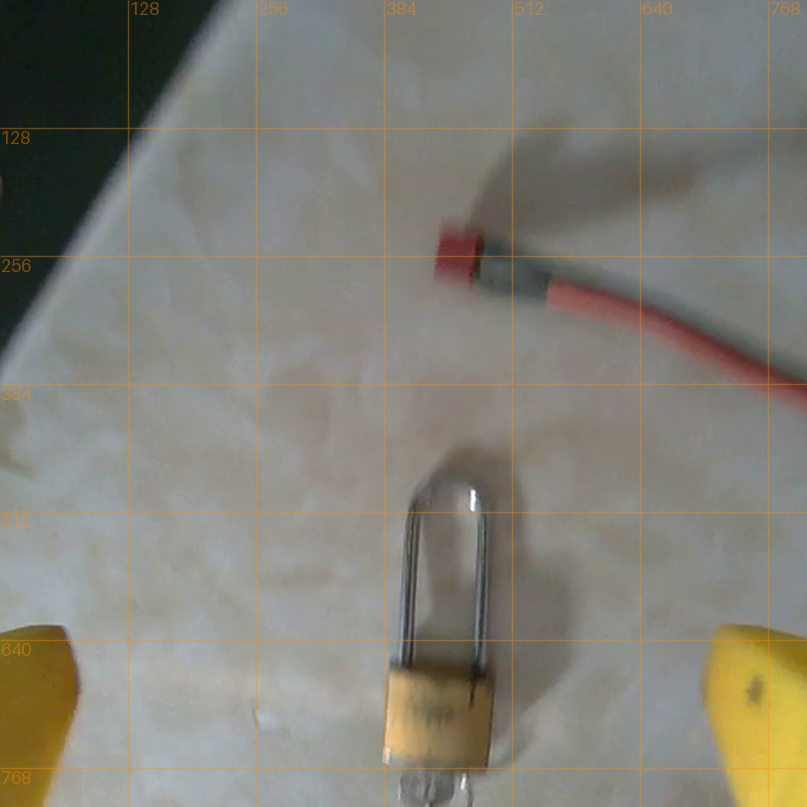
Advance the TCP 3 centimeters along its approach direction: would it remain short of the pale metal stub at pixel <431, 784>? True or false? True.
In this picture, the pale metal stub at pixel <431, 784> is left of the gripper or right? right
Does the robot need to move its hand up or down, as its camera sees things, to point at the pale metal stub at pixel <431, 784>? down
